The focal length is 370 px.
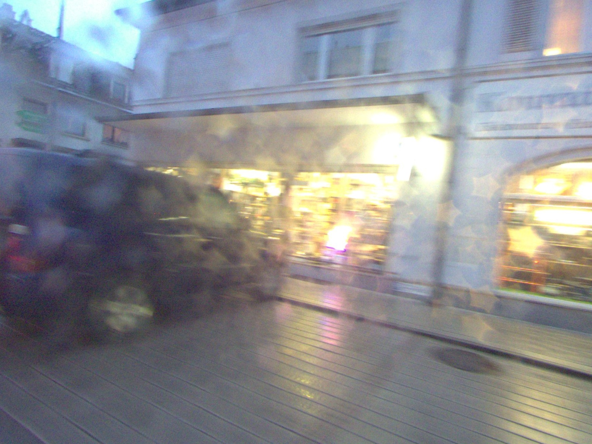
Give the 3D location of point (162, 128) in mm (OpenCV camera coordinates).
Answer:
(-3977, -2675, 11096)

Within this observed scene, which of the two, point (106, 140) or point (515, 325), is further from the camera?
point (106, 140)

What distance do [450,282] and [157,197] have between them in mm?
5685

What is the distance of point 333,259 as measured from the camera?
29.1 ft

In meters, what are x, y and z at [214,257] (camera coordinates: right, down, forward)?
(-1.07, 0.44, 4.80)

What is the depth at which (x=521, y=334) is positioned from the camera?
619cm

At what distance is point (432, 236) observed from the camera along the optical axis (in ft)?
24.1

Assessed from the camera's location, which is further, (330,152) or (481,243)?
(330,152)

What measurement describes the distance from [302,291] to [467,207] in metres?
3.60

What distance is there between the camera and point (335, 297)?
267 inches

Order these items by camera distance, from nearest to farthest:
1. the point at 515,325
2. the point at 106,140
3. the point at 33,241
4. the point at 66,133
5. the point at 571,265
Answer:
the point at 33,241, the point at 515,325, the point at 571,265, the point at 66,133, the point at 106,140

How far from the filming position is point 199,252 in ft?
15.2

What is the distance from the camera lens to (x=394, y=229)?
779cm

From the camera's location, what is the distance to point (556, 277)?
7024mm

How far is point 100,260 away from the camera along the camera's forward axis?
3.47 m

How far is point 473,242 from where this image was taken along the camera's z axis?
274 inches

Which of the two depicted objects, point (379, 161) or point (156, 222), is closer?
point (156, 222)

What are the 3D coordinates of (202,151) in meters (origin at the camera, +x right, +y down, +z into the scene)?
(-2.70, -1.96, 10.71)

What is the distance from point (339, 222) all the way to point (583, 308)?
5018 mm

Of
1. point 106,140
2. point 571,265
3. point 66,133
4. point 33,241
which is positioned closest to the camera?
point 33,241

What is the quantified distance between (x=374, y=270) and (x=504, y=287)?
2.72 m

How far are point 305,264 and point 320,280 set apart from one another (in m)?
0.57

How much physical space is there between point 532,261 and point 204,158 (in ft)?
28.1
